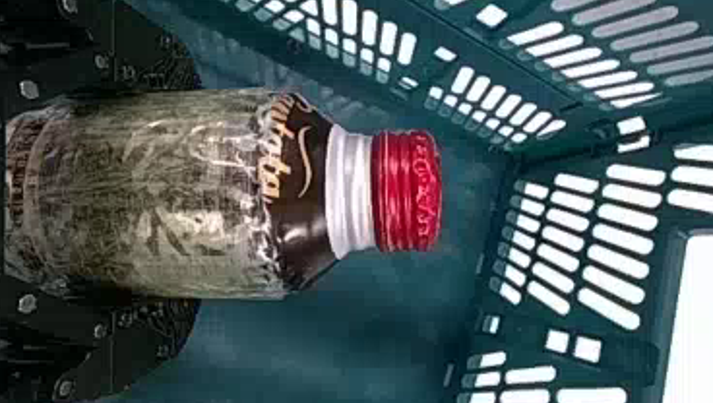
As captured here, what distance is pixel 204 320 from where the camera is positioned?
0.269 meters

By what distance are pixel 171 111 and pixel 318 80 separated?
18.7cm

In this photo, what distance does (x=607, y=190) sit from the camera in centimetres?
26.6

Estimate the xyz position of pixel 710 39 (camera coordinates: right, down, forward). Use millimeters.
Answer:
(160, -73, 187)

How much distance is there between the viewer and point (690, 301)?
0.202 meters

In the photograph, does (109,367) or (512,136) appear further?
(512,136)

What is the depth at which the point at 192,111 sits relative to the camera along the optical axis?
136 millimetres

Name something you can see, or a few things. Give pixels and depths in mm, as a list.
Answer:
- bottle (169, 198): 125 mm
- perforated crate walls (487, 285): 332 mm

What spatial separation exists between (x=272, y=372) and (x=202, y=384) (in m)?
0.044

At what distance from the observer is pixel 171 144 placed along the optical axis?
0.129 metres

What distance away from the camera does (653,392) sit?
197 millimetres

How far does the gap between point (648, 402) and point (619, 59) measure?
17.0cm

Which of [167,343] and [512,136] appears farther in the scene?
[512,136]

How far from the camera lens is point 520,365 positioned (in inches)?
10.80

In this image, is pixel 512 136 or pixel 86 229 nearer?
pixel 86 229

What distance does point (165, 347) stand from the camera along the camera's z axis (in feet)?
0.489

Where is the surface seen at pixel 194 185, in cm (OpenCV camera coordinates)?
(-4.8, -0.5, 12.4)

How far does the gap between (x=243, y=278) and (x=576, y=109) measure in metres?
0.240
